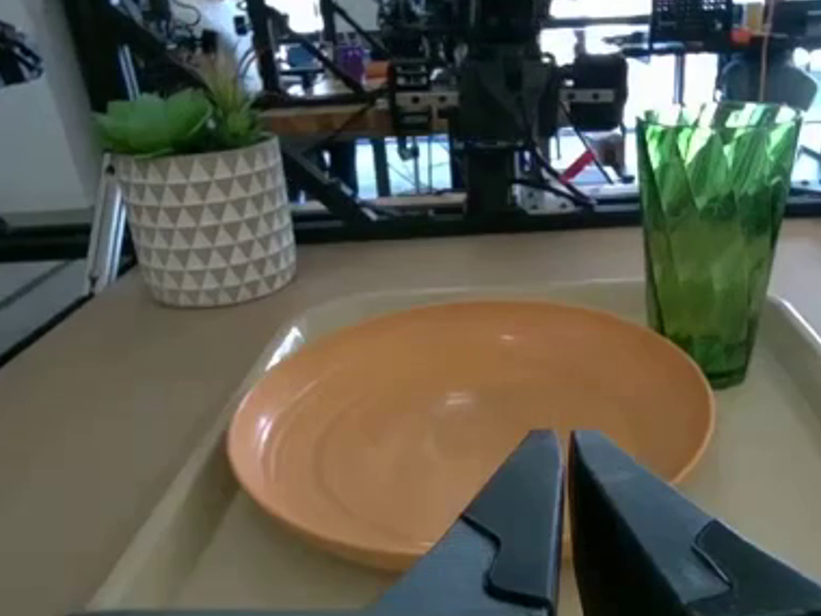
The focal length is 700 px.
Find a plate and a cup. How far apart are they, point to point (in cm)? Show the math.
Plate: at (381, 420), depth ≈ 40.8 cm
Cup: at (718, 148), depth ≈ 37.5 cm
Offset across the image ≈ 23.9 cm
Depth offset = 40.8 − 37.5 = 3.3 cm
Distance = √(offset across the image² + depth offset²) = √(23.9² + 3.3²) = 24.1 cm
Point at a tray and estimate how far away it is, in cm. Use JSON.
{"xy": [813, 480], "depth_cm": 34.8}
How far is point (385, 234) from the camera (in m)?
0.750
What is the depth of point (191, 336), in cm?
54.8
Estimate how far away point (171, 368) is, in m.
0.499
